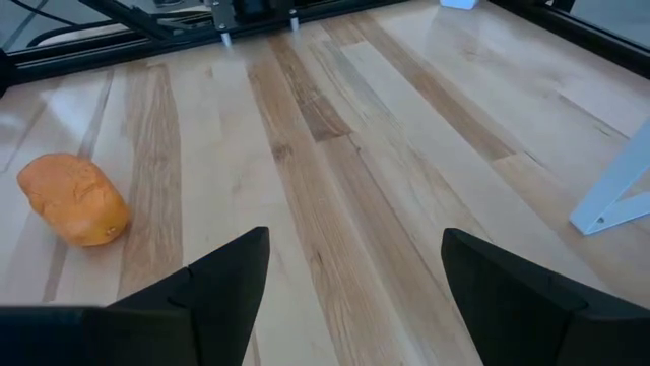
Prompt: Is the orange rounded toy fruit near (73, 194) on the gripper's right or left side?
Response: left

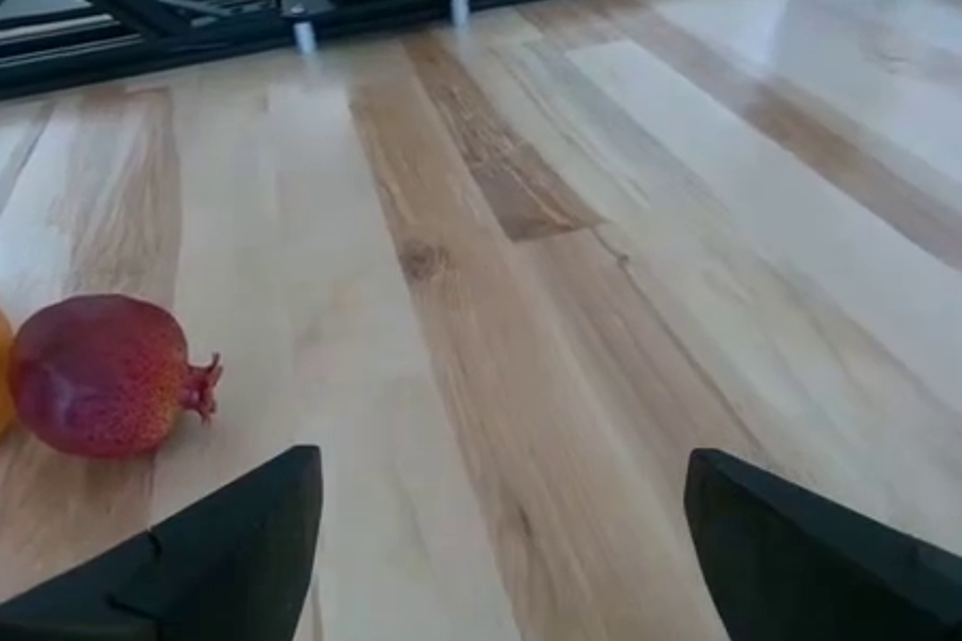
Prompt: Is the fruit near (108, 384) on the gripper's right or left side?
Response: left

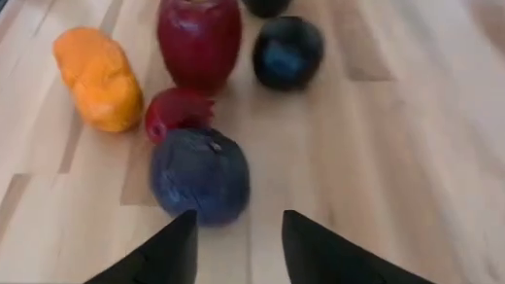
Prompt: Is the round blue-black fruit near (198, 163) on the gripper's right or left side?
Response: left

